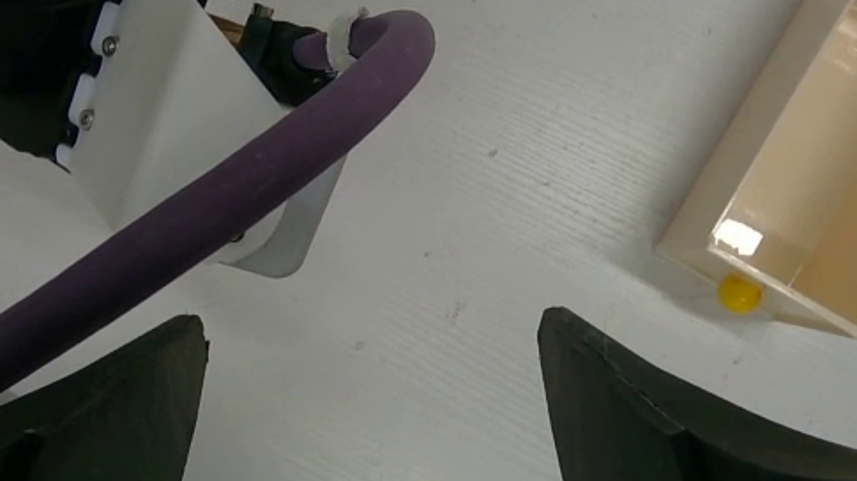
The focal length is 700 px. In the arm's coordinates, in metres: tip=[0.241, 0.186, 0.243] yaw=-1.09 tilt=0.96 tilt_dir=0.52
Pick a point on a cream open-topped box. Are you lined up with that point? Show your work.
Cream open-topped box: at (764, 114)
Going straight down, the gripper lands at: (413, 308)
Gap right in the image ≈ 0.164 m
Gap up in the image ≈ 0.087 m
Image right, in the arm's axes = (cos(yaw), sin(yaw)) = (cos(-1.09), sin(-1.09)) = (0.462, -0.887)
Image up, in the arm's axes = (-sin(yaw), cos(yaw)) = (0.887, 0.462)
Move = gap right * image right + gap up * image up = 0.164 * (0.462, -0.887) + 0.087 * (0.887, 0.462) = (0.153, -0.105) m
Target = tip + move = (0.241, 0.186) + (0.153, -0.105) = (0.394, 0.081) m
Length of the move = sqrt(0.153^2 + (-0.105)^2) = 0.186 m
Lined up (within 0.02 m)? 0.186 >= 0.02, so no
